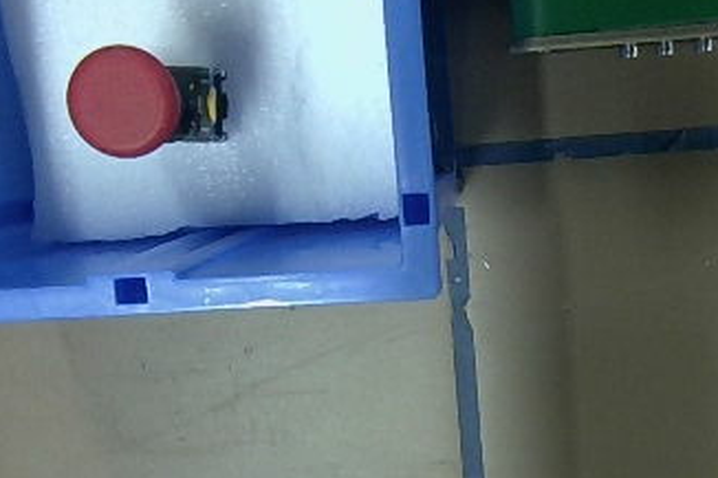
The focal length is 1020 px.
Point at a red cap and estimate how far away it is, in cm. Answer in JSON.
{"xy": [124, 98], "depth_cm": 35.1}
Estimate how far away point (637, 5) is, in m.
0.382
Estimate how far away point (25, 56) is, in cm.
42.5
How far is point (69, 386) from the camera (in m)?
0.485
